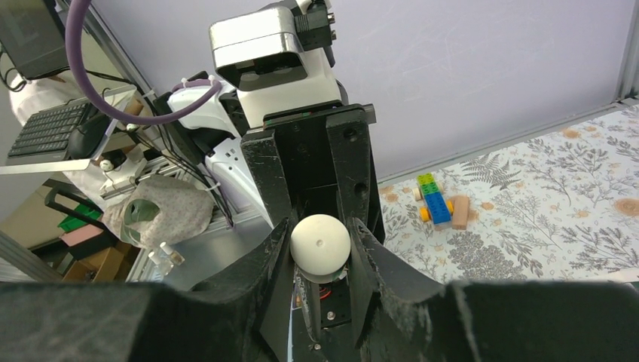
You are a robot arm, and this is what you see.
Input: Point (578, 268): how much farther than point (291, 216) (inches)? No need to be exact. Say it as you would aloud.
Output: Eleven inches.
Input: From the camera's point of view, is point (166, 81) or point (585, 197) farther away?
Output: Point (166, 81).
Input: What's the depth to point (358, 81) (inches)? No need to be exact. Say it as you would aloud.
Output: Twenty-eight inches.
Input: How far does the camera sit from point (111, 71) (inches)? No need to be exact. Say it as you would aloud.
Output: Twenty-six inches.
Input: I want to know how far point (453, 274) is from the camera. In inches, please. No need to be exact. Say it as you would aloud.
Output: Twenty-one inches.
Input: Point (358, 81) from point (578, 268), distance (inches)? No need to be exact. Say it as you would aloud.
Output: Twenty-one inches.
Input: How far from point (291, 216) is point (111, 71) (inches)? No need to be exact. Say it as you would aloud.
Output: Twenty-six inches.
